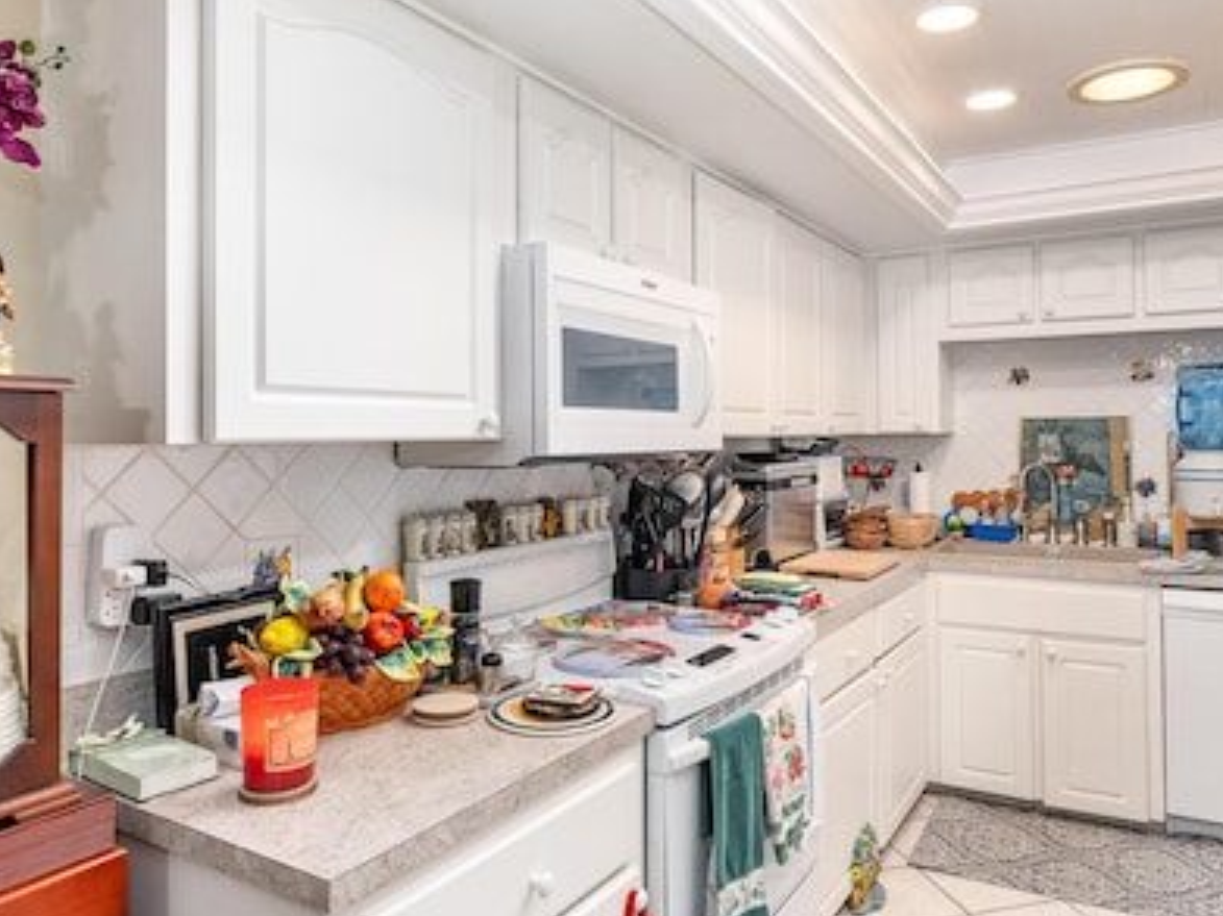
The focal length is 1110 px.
Input: How far is the red candle from me, looking through this camera?
Output: 1.3m
Input: How far is the spot at pixel (270, 257) from me, looking through this camera?
Output: 1.5m
Input: How far is the green dish towel from me, looking through this camera?
Output: 1.8m
Input: How far is the spot at pixel (101, 870) from me, looking through this camera?
Output: 1.3m
Input: How far is the spot at pixel (161, 851) from me, looking through this camera?
Output: 1.3m
Input: How far is the spot at pixel (182, 423) from me, looking through this camera?
Output: 1.4m
Input: Could you work out the distance between the red candle at (279, 739) and the green dish towel at (739, 836)?
Output: 0.8m
Input: I'd like to know the distance between the spot at pixel (270, 257) and the spot at pixel (101, 870).
Output: 0.8m
